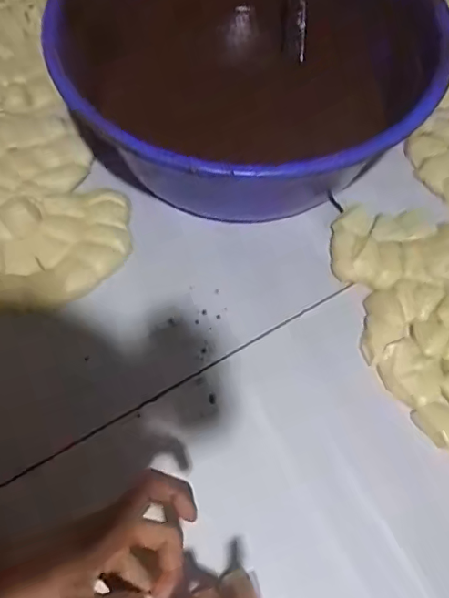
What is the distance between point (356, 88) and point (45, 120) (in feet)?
1.33

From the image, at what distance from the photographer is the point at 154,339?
548 mm

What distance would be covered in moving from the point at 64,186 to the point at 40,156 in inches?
2.21

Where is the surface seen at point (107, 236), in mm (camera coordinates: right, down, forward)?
(-135, -69, 592)

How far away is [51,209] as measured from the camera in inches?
23.41

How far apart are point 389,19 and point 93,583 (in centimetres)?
67.7

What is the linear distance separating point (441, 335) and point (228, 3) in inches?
20.35

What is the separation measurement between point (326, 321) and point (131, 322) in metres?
0.21

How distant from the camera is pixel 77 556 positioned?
0.34m

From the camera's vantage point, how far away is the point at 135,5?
24.48 inches

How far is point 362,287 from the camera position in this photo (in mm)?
574

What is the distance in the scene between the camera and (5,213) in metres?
0.58

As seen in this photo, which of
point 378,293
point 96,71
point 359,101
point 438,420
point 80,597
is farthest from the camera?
point 359,101

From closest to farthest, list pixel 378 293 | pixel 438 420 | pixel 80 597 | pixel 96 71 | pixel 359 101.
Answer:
pixel 80 597 < pixel 438 420 < pixel 378 293 < pixel 96 71 < pixel 359 101

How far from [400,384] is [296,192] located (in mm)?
249

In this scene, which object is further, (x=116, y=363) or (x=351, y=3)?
(x=351, y=3)

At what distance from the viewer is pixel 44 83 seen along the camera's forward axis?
0.67m

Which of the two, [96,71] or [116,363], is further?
[96,71]

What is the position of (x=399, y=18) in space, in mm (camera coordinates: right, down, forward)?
(207, -330, 640)

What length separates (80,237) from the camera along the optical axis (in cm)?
58.8

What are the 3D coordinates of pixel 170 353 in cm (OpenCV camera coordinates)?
(-5.7, 6.0, 54.4)

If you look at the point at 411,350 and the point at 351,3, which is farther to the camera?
the point at 351,3

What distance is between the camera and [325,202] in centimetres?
62.2
